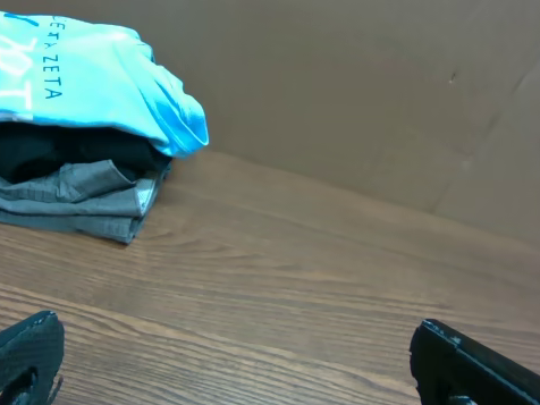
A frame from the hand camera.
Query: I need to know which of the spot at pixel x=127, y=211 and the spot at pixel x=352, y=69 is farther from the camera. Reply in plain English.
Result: The spot at pixel x=352, y=69 is farther.
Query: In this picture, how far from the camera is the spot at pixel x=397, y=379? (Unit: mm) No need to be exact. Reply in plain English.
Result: Around 325 millimeters.
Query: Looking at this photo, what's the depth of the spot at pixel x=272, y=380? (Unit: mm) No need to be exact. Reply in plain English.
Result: That's 281 millimeters.
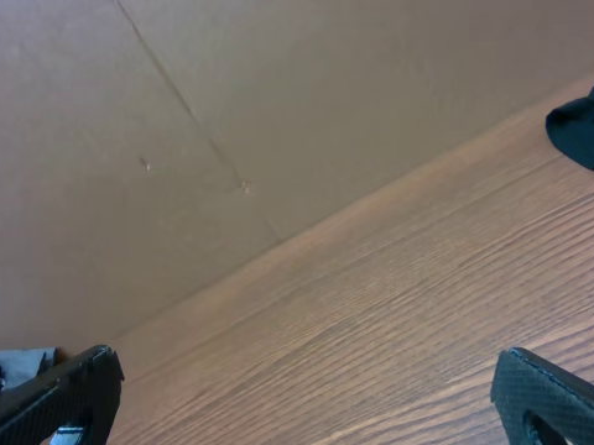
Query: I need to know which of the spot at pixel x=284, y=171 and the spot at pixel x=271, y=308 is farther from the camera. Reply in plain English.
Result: The spot at pixel x=284, y=171 is farther.
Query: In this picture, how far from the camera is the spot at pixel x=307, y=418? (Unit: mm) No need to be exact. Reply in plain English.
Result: Around 332 millimeters.
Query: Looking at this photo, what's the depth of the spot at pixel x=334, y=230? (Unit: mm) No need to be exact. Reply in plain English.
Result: That's 592 millimeters.
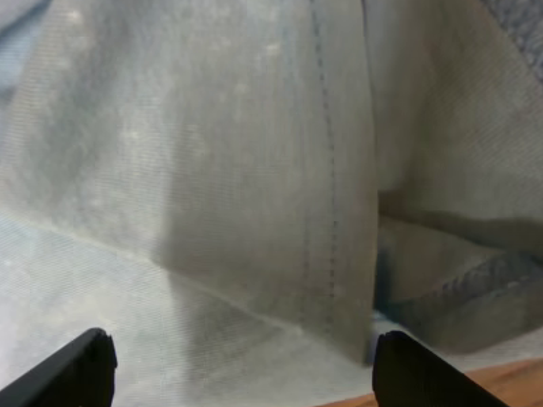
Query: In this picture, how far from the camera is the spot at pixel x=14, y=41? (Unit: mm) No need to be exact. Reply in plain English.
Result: Around 99 millimeters.
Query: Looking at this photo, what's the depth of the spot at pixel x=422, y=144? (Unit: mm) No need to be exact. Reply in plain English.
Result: That's 95 millimeters.
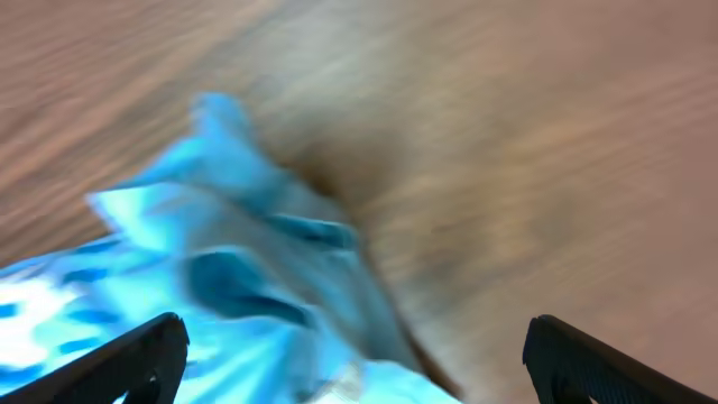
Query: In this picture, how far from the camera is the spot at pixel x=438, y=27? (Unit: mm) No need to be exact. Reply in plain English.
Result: Around 196 millimeters.
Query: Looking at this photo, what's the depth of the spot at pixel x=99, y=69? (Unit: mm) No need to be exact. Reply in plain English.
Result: That's 187 millimeters.
